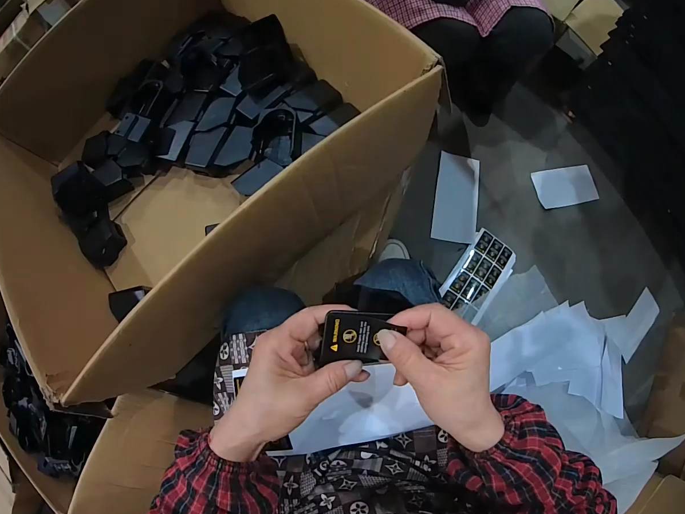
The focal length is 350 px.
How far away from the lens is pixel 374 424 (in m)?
0.349

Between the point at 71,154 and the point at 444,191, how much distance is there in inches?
35.96

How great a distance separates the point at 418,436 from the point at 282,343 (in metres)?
0.230

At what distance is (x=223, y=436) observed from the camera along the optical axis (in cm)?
22.3

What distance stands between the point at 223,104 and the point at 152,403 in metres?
0.572

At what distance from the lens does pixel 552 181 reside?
2.757 ft

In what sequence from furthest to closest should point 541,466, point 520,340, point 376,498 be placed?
point 520,340
point 376,498
point 541,466

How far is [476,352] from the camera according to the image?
211 millimetres

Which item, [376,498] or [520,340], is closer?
[376,498]

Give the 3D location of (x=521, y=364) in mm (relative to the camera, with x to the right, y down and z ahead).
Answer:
(423, 249, 728)

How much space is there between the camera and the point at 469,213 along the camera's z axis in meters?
0.825

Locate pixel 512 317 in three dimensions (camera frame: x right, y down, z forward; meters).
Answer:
(0.409, 0.141, 0.774)

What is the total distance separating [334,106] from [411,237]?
38.3 cm

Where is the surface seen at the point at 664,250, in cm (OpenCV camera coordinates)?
(99.3, -5.0, 75.4)

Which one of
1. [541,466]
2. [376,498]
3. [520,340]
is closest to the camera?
[541,466]

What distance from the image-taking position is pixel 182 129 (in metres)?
0.545

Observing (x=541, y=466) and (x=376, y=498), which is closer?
(x=541, y=466)

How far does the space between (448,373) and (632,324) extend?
3.169 ft

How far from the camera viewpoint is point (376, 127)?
1.033 feet

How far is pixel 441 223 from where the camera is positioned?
2.705ft

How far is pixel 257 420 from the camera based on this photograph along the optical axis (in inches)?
8.46

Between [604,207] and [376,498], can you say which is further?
[604,207]

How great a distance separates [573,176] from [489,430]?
36.45 inches
